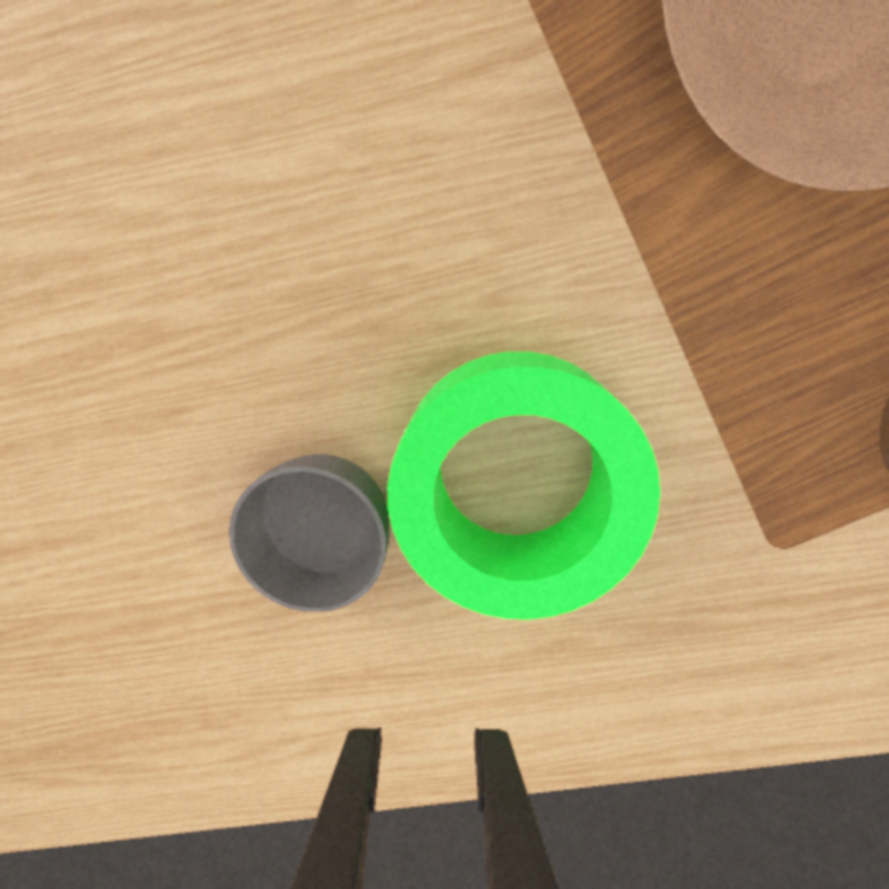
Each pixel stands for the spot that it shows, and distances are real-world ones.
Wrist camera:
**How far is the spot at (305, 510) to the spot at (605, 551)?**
152 millimetres

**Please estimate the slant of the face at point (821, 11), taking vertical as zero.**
90°

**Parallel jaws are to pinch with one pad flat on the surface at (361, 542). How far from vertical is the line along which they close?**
0°

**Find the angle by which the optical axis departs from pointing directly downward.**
17°

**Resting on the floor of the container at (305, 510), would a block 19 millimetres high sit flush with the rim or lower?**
yes

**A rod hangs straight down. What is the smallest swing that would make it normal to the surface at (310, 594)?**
86°

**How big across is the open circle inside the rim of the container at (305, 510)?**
71 millimetres

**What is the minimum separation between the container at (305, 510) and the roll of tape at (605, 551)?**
8 millimetres

